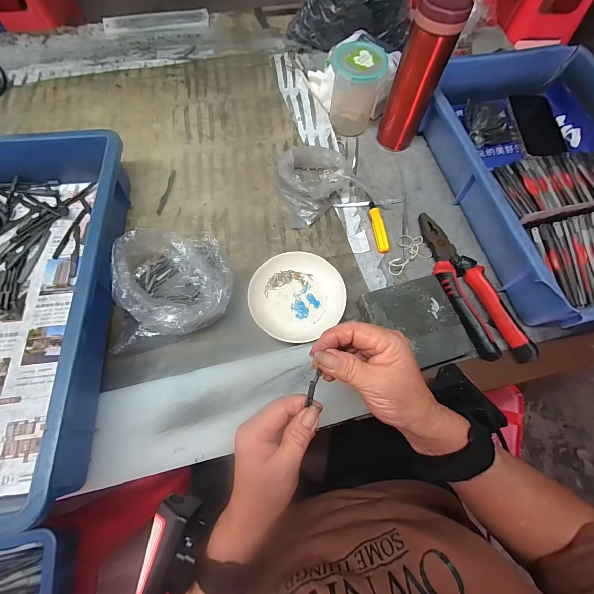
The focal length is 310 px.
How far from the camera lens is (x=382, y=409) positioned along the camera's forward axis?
234mm

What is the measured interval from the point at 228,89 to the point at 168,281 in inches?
14.97

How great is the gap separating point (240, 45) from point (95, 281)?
55.6 centimetres

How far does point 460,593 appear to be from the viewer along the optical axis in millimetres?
204

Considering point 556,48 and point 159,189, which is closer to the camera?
point 159,189

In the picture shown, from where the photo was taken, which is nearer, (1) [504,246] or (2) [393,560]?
(2) [393,560]

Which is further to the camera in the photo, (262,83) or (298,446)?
(262,83)

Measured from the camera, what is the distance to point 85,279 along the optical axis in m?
0.308

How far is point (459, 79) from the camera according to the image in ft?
1.694

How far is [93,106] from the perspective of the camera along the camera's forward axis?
1.691 feet

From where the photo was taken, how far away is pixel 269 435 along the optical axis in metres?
0.247

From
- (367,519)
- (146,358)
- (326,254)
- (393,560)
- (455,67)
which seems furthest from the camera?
(455,67)

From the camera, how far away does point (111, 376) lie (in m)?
0.346

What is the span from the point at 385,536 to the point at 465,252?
36.0cm

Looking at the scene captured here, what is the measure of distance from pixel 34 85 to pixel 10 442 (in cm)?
57.5

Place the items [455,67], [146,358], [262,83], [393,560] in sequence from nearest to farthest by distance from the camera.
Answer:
[393,560], [146,358], [455,67], [262,83]

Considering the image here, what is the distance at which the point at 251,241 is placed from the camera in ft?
1.415

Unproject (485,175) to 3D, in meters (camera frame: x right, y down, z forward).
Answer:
(0.242, -0.157, 0.394)

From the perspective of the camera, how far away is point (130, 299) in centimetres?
33.3

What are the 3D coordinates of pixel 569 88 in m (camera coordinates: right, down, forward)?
(0.469, -0.358, 0.527)

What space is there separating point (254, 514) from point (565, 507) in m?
0.251

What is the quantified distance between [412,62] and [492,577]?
0.532 m

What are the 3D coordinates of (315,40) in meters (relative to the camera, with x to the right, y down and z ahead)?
(0.035, -0.490, 0.584)
